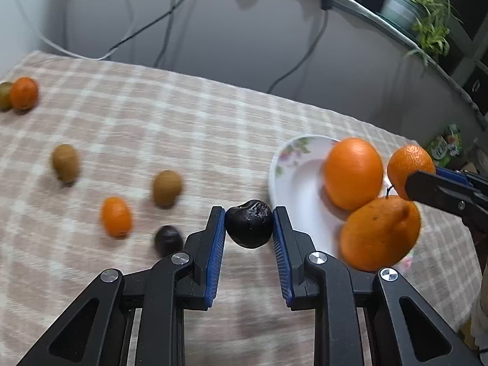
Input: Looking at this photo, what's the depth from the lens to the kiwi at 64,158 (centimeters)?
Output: 14.1 cm
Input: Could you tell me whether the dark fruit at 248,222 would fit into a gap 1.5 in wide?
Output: Yes
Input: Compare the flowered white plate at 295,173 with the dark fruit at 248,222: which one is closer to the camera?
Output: The dark fruit
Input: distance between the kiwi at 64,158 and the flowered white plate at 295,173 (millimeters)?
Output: 205 mm
